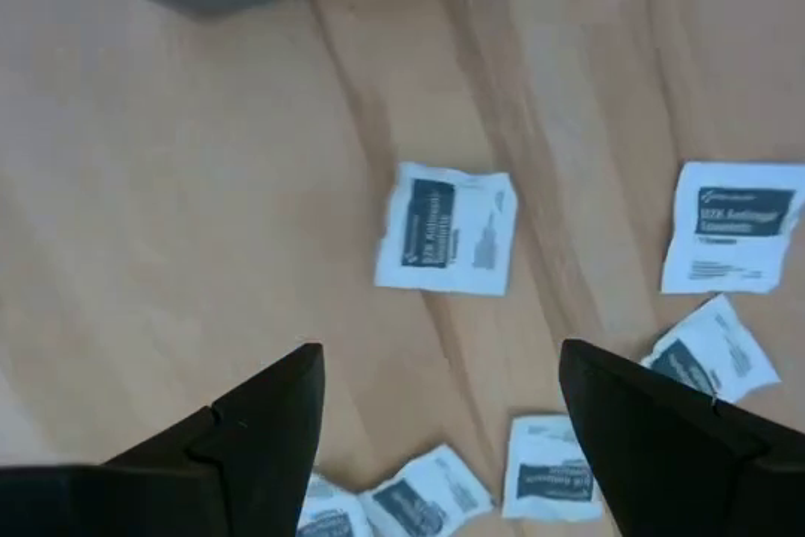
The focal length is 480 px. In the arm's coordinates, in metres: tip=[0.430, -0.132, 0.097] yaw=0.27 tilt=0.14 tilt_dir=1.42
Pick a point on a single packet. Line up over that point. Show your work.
Single packet: at (444, 231)
Where the gripper would land: (407, 269)
Gap right in the image ≈ 0.016 m
Gap up in the image ≈ 0.015 m
Image right, in the arm's axes = (cos(yaw), sin(yaw)) = (cos(0.27), sin(0.27)) = (0.964, 0.267)
Image up, in the arm's axes = (-sin(yaw), cos(yaw)) = (-0.267, 0.964)
Move = gap right · image right + gap up · image up = 0.016 · (0.964, 0.267) + 0.015 · (-0.267, 0.964) = (0.011, 0.019) m
Goal = tip + move = (0.430, -0.132) + (0.011, 0.019) = (0.441, -0.113) m
Length of the move = √(0.011² + 0.019²) = 0.022 m
Already lined up (within 0.02 m)? 0.022 ≥ 0.02, so no
